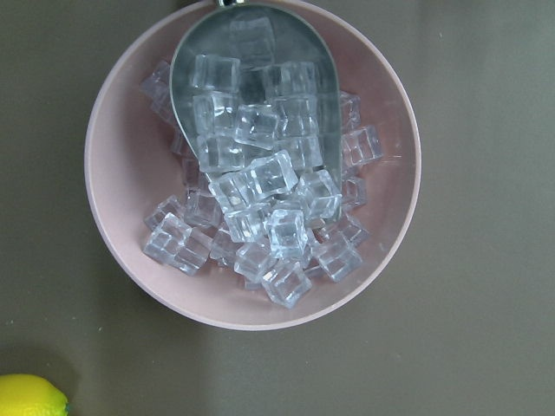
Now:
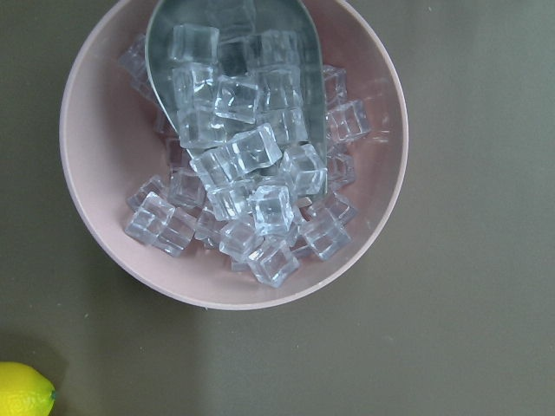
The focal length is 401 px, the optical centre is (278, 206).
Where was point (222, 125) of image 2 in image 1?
[240, 149]
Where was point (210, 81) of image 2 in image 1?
[230, 109]
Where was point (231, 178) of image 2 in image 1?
[248, 202]
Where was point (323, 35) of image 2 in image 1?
[338, 64]
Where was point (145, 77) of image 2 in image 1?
[166, 102]
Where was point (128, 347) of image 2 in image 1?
[141, 360]
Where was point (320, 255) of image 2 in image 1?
[332, 276]
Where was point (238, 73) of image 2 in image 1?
[256, 101]
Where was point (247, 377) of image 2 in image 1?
[256, 392]
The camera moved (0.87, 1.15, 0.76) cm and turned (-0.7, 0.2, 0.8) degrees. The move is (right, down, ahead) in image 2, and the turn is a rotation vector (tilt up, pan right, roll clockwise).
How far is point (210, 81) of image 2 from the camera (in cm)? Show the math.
Same point in image 1: (230, 109)
Lens distortion: small
With the camera's turn undone = (230, 109) rotated by (0.7, -0.2, -0.8) degrees = (227, 104)
Disparity in y = 104 - 81 = 23 px
Pixels from centre = 104 - 206 = -102 px
Depth = (focal length * move down - pixels from centre * move ahead) / disparity = (401 * 1.15 - (-102) * 0.76) / 23 = (461.15 - (-77.52)) / 23 = 538.67 / 23 = 23.4 cm
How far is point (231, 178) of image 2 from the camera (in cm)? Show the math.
Same point in image 1: (248, 202)
Lens distortion: small
With the camera's turn undone = (248, 202) rotated by (0.7, -0.2, -0.8) degrees = (246, 198)
Disparity in y = 198 - 178 = 20 px
Pixels from centre = 198 - 206 = -8 px
Depth = (focal length * move down - pixels from centre * move ahead) / disparity = (401 * 1.15 - (-8) * 0.76) / 20 = (461.15 - (-6.08)) / 20 = 467.23 / 20 = 23.4 cm
